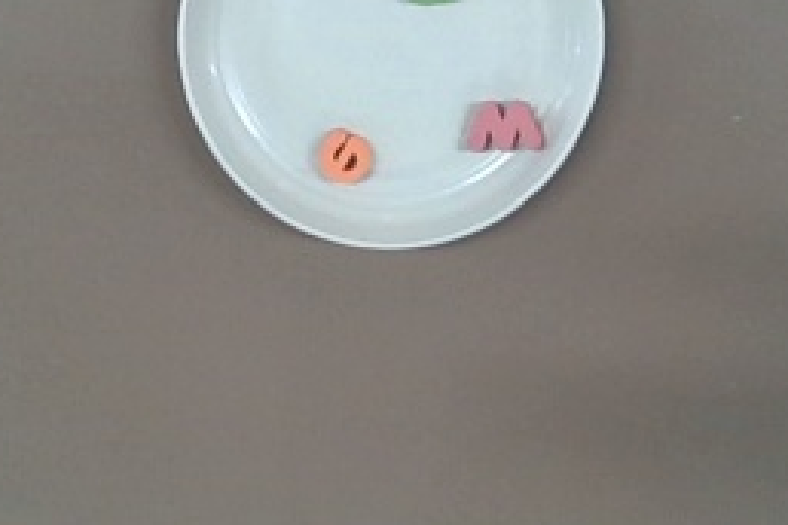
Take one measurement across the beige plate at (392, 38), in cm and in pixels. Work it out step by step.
True size ≈ 20.0 cm
Edge pixels: (178, 36), (606, 36)
Apparent size = 606 - 178 = 428 px
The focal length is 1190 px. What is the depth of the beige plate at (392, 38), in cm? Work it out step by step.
Distance from the camera = focal length · true size / apparent size = 1190 · 20.0 / 428 = 55.6 cm
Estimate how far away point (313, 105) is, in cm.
57.7
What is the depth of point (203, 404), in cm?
62.3
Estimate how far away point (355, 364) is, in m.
0.61
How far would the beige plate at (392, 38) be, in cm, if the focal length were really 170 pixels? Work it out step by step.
Distance from the camera = focal length · true size / apparent size = 170 · 20.0 / 428 = 7.9 cm
